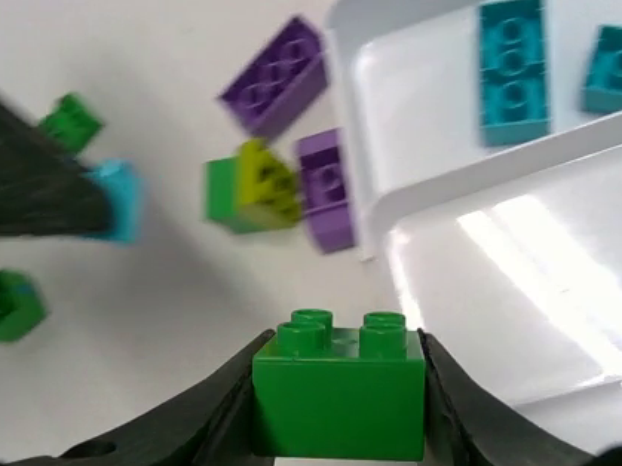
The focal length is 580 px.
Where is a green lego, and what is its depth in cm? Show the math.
Location: (337, 391)
Endpoints: (252, 382), (423, 387)
Size in pixels = √((423 − 252)² + (387 − 382)²) = 171 px
Actual size ≈ 3.3 cm
Depth = focal length × actual size ÷ size in pixels = 580 × 3.3 ÷ 171 = 11.2 cm
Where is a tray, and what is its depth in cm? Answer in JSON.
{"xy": [545, 254], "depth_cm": 26.9}
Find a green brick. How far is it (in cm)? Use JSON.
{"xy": [8, 309], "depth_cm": 34.0}
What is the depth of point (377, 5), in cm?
29.0
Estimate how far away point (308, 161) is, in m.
0.295
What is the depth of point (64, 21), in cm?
39.0
